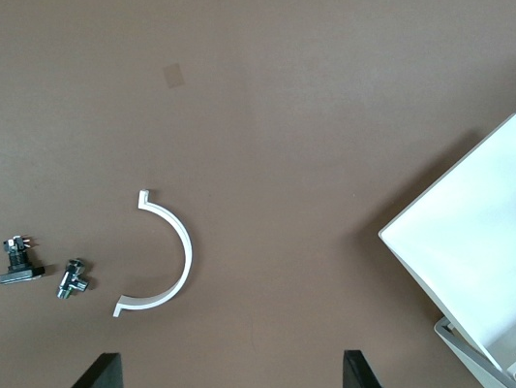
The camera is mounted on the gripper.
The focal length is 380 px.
lateral move to align with the curved white plastic strip - Left 18.9 centimetres
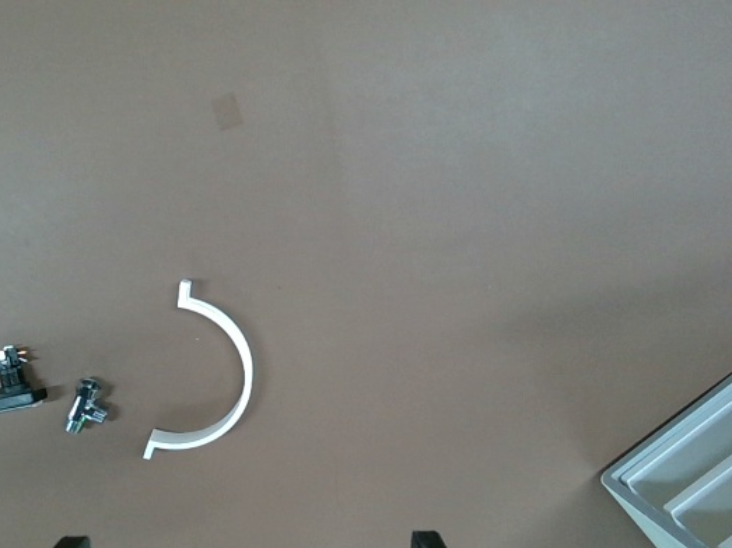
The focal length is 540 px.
lateral move to align with the curved white plastic strip - Left 12.6 centimetres
